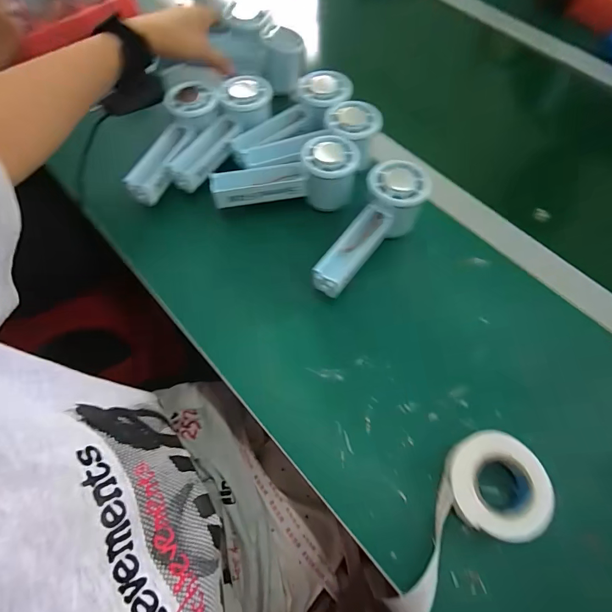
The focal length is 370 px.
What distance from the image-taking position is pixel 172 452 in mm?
276

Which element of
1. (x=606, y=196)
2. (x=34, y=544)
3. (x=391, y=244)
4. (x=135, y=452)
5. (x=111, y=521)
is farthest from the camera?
(x=606, y=196)

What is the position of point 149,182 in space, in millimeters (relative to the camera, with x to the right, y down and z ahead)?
(-164, -130, 388)

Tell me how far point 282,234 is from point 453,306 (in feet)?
0.657

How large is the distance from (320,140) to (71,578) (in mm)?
388

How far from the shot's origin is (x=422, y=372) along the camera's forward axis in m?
0.340

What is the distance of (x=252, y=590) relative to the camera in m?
0.387

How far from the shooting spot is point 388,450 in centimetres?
30.9

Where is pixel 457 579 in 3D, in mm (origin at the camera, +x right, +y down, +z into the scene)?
(110, 199, 270)

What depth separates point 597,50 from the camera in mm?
516

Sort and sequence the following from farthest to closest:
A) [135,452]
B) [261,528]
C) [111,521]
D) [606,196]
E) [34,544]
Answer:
1. [606,196]
2. [261,528]
3. [135,452]
4. [111,521]
5. [34,544]

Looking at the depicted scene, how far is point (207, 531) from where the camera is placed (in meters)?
0.252

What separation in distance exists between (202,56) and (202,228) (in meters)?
0.202

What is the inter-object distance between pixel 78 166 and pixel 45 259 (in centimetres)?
21.7

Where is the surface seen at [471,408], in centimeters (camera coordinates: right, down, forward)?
(14.4, 8.9, 32.3)

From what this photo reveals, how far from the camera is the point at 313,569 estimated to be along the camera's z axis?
16.90 inches

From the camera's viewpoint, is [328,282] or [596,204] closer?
[328,282]

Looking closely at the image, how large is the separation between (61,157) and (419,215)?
0.411m

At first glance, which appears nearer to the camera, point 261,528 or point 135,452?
point 135,452

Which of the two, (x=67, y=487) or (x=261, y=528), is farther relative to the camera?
(x=261, y=528)

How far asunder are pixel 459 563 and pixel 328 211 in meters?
0.341

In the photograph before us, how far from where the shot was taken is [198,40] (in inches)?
16.71

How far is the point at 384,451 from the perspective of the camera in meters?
0.309
